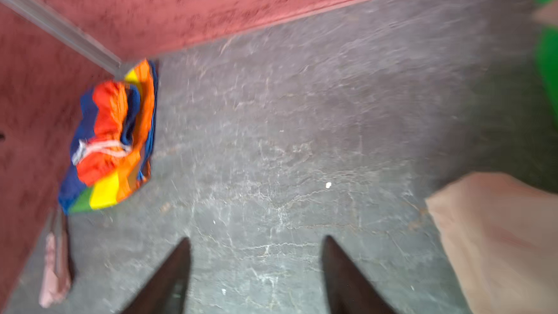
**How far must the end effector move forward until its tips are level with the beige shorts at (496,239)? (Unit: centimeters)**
2.8 centimeters.

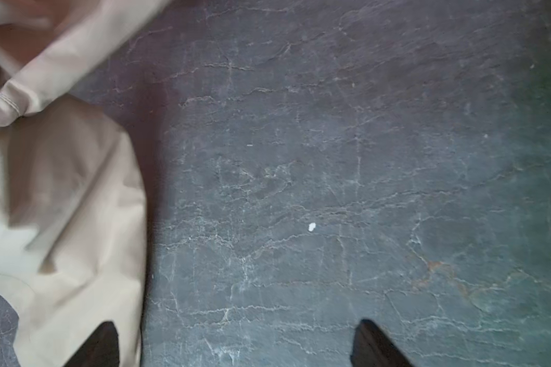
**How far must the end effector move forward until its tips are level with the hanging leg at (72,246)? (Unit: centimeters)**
19.0 centimeters.

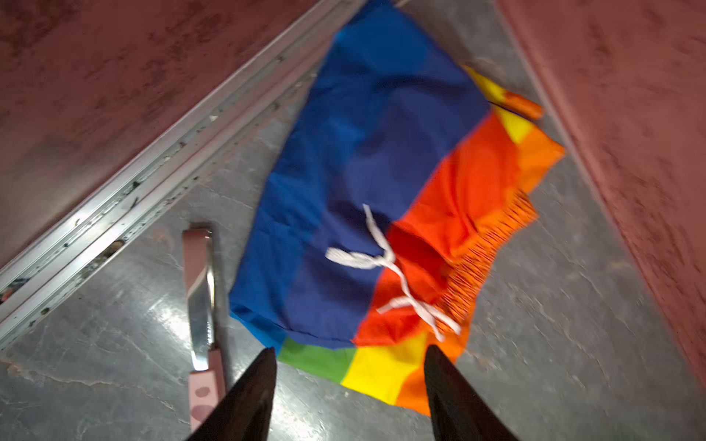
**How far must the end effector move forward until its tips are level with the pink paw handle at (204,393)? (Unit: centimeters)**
6.9 centimeters.

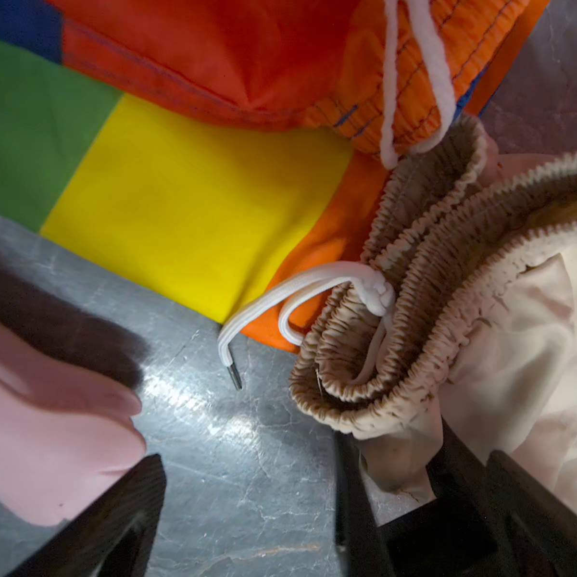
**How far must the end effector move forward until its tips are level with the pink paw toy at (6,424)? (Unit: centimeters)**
1.1 centimeters.

